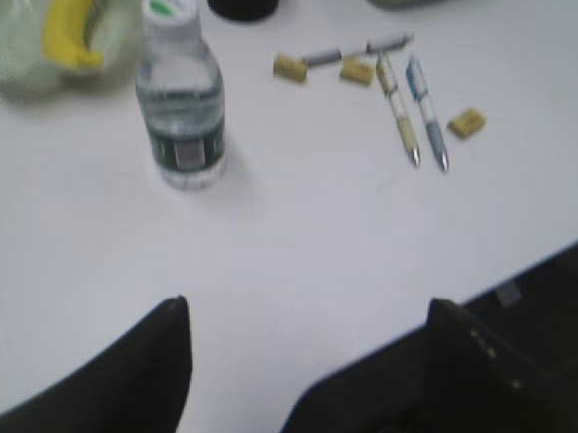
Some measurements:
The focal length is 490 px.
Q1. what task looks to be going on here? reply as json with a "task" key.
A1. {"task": "possibly picking up or sorting small items on a table, though nothing is being held yet"}

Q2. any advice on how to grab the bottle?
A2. grip it gently around the middle, keeping it upright

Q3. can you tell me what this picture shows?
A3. a white table seen from above with a clear bottle, some pens, a few small tan blocks and a yellow banana-like item in a pale bowl, with dark gripper fingers at the bottom.

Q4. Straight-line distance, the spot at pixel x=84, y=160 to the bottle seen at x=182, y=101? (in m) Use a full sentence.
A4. In the real scene, the spot at pixel x=84, y=160 and the bottle seen at x=182, y=101 are separated by 0.145m, point to point.

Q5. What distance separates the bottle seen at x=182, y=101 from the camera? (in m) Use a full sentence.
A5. The bottle seen at x=182, y=101 has a depth from the camera of 0.312m.

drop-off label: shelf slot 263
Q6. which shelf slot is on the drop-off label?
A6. the label says shelf slot 263.

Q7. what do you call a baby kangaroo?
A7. a baby kangaroo is called a joey.

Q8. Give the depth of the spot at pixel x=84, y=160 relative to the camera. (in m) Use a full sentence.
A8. The camera is separated from the spot at pixel x=84, y=160 by 0.412m.

